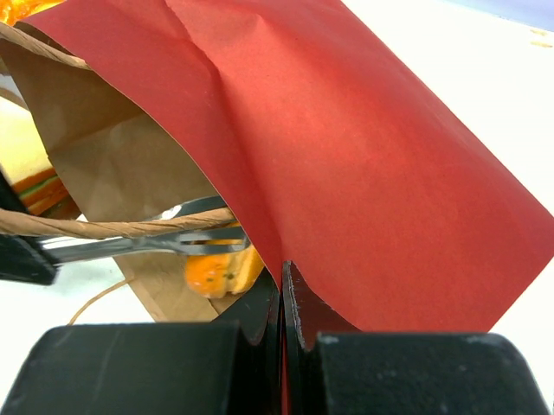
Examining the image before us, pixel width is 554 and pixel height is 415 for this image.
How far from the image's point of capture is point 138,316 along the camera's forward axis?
1.055 ft

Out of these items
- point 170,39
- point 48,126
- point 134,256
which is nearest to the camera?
point 170,39

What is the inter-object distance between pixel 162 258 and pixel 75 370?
0.305 metres

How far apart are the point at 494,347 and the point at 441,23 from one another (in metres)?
0.507

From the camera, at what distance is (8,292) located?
0.325 meters

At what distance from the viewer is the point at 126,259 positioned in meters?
0.310

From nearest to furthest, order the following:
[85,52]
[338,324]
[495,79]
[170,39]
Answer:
[338,324] < [85,52] < [170,39] < [495,79]

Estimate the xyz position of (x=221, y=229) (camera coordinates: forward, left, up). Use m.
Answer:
(0.231, 0.042, -0.011)

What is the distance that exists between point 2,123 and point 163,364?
39.2cm

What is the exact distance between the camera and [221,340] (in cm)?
3.4

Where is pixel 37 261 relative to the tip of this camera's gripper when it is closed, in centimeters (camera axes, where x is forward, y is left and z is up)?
(6.5, 15.6, -1.3)

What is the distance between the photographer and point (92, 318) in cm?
32.0

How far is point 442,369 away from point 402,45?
0.467 m

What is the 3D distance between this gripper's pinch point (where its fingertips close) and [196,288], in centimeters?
13.5

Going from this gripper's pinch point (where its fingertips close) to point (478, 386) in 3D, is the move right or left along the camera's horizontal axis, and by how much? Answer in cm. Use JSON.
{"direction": "right", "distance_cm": 1.9}

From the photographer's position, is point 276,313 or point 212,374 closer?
point 212,374

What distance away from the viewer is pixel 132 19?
7.02 inches

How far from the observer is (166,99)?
0.146 metres

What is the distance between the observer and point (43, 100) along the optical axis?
0.218m

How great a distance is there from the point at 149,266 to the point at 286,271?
22.4cm

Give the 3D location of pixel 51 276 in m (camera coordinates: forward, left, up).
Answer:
(0.223, 0.154, -0.042)

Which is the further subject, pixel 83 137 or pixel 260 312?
pixel 83 137

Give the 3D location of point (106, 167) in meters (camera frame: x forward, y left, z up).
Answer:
(0.306, 0.160, 0.041)

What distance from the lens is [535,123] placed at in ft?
1.285

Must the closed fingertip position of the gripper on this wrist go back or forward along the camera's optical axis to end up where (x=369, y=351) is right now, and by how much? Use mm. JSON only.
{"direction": "back", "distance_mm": 116}

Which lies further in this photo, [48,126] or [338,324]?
[48,126]

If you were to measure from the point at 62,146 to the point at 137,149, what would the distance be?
0.200 ft
